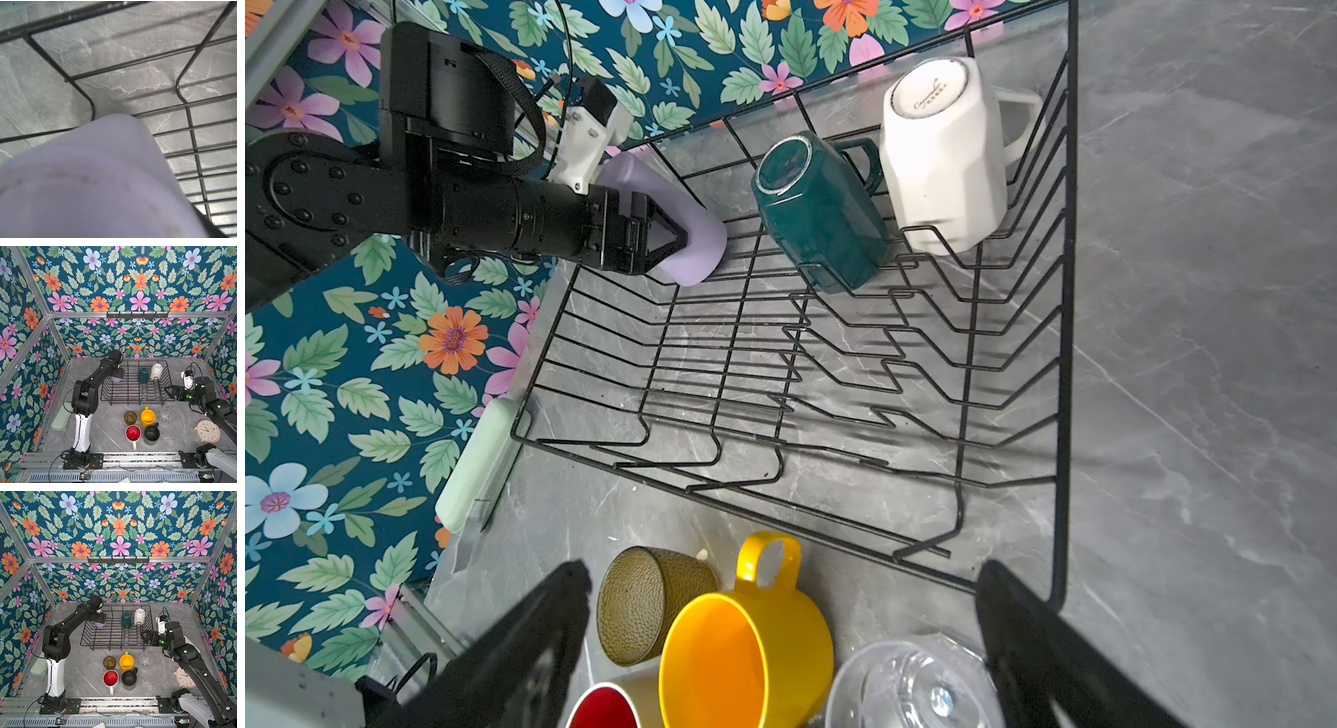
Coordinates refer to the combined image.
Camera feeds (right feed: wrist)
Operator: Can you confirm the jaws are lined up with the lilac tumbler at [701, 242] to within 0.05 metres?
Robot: no
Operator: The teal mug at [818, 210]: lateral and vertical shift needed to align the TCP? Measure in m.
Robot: right by 0.033, then up by 0.033
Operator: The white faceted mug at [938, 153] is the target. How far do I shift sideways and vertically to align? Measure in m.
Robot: right by 0.103, then up by 0.070
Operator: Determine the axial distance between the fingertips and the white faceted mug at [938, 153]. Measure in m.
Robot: 0.215
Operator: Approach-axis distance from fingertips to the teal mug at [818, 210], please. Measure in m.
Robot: 0.243
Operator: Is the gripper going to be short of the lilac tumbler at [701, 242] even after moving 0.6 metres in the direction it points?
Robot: no
